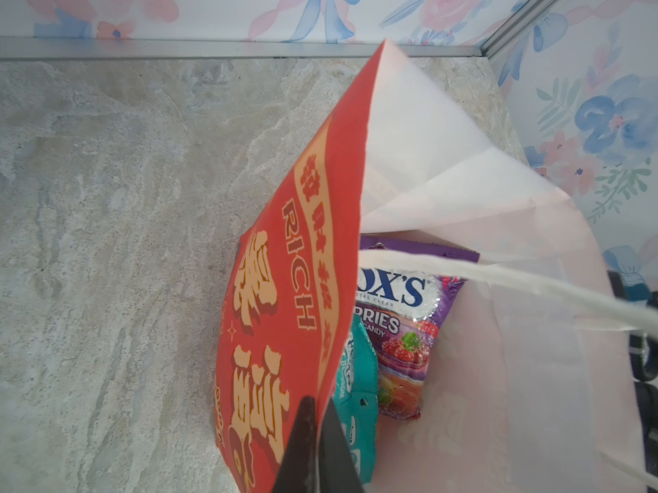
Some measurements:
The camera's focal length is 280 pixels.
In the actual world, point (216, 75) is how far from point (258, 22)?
Roughly 105 millimeters
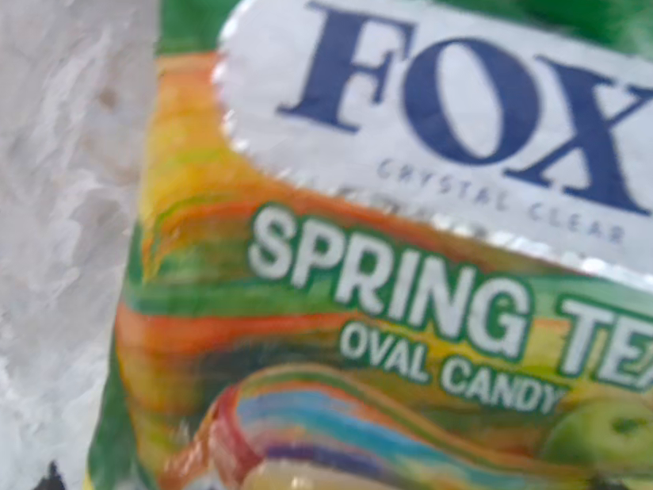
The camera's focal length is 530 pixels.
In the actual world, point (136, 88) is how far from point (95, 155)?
Roughly 19 millimeters
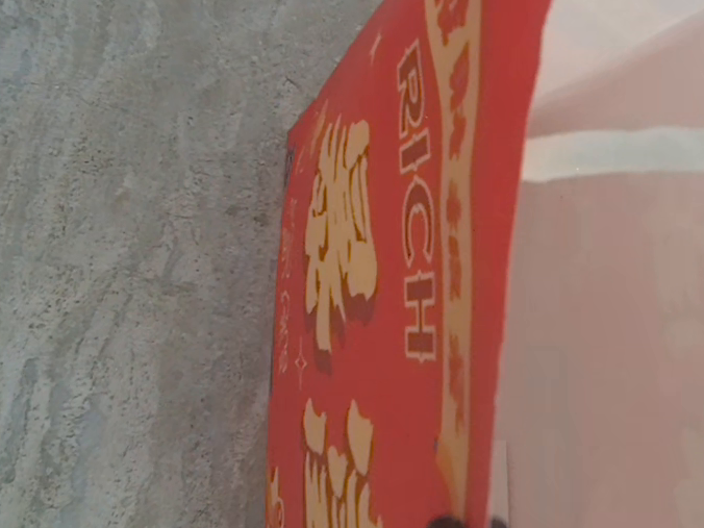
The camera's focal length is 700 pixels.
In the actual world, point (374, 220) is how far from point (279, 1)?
Roughly 243 millimeters
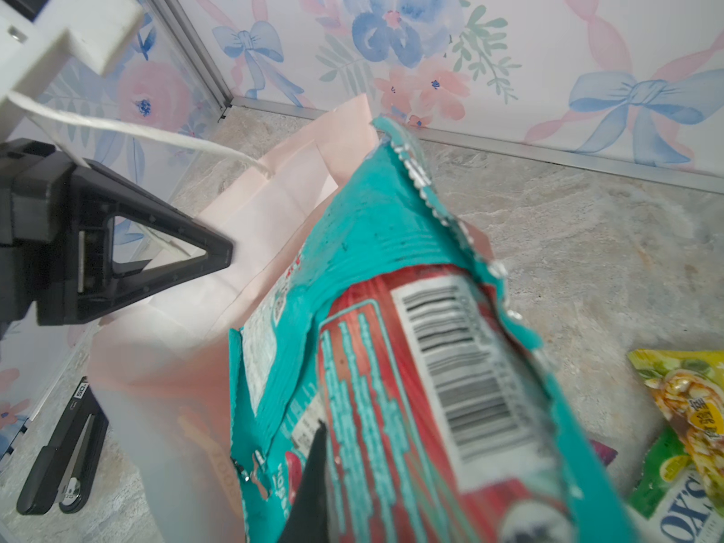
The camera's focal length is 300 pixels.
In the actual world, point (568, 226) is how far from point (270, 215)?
Roughly 385 millimeters
